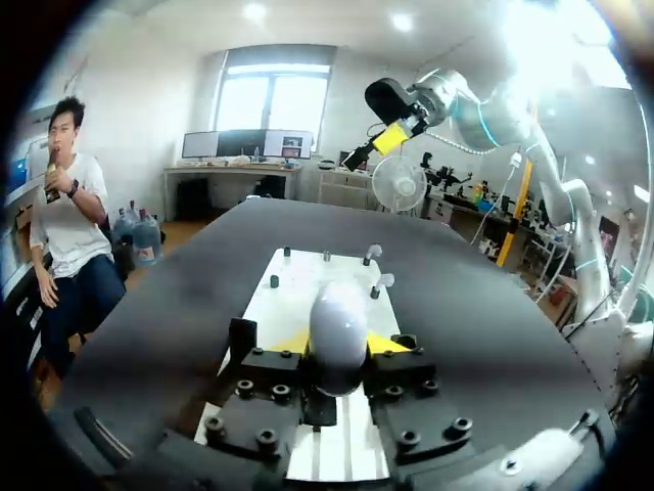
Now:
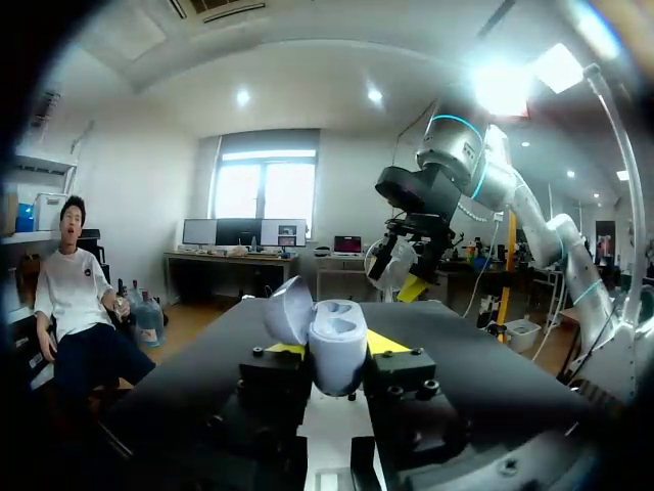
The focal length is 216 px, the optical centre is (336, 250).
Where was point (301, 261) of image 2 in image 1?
[304, 172]
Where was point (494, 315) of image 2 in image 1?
[491, 259]
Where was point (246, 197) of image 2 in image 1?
[251, 109]
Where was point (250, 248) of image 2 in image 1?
[253, 158]
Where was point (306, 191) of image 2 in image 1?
[315, 105]
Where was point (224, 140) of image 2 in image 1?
[231, 54]
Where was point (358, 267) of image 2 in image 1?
[361, 184]
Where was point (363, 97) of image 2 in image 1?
[387, 22]
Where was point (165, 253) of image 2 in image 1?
[163, 168]
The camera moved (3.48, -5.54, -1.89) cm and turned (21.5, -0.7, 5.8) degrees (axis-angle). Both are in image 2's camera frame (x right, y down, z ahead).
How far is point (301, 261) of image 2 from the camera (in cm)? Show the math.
Same point in image 1: (304, 172)
Lens distortion: small
Without the rotation = (304, 172) rotated by (-21.5, 0.7, -5.8) degrees = (305, 259)
Parallax in x = 305 - 301 = 4 px, too small to triangulate
Estimated depth ~ 272.6 cm
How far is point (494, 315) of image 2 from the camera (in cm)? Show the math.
Same point in image 1: (491, 259)
Lens distortion: too large to triangulate
Estimated depth ~ 139.5 cm
